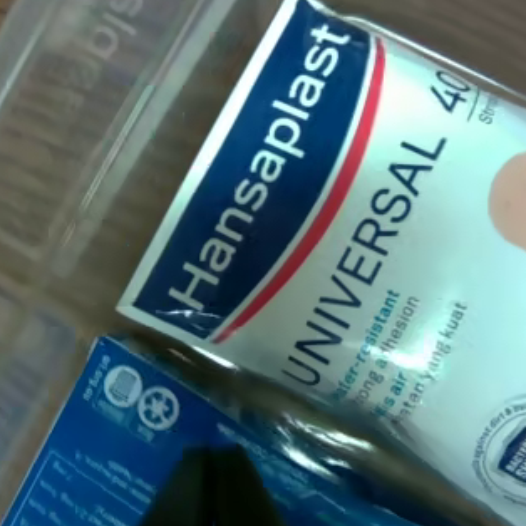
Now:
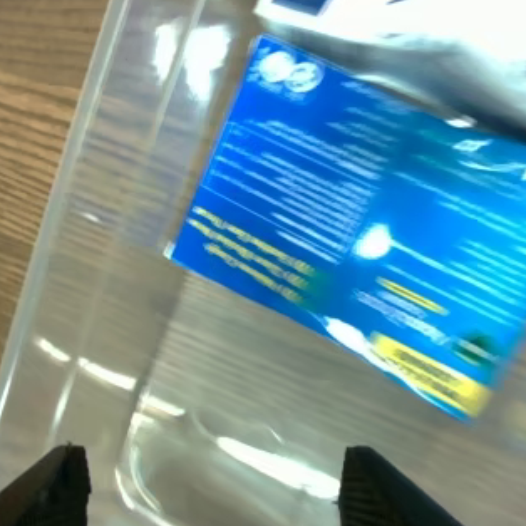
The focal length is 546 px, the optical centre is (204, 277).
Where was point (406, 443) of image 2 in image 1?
out of view
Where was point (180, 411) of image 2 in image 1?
out of view
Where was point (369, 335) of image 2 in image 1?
out of view
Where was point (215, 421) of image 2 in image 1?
out of view
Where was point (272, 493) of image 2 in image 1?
out of view
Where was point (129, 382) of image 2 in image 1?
out of view
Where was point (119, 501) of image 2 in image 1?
out of view
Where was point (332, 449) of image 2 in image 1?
out of view
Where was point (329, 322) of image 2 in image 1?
out of view
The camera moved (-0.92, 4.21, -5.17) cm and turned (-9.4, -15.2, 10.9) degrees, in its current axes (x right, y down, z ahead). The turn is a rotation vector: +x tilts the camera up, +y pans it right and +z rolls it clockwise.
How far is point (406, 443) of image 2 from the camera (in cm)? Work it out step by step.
Match in image 1: out of view, so can't triangulate
Depth by eye ~ 21.1 cm
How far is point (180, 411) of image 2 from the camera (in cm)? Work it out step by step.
Match in image 1: out of view, so can't triangulate
Depth by eye ~ 24.2 cm
